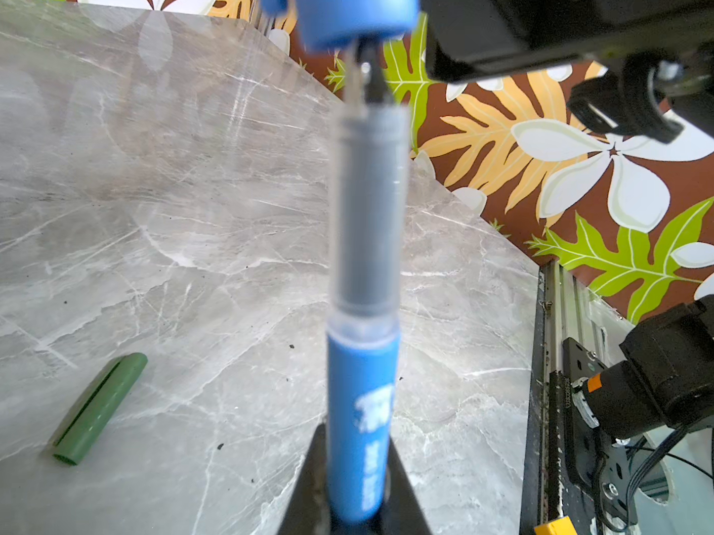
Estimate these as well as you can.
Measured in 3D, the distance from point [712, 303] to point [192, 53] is 25.8 inches.
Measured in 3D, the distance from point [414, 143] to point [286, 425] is 22.2 inches.
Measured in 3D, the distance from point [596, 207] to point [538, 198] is 3.4 inches.
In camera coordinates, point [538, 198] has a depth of 24.0 inches.
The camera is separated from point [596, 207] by 22.6 inches.
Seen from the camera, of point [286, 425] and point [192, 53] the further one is point [192, 53].
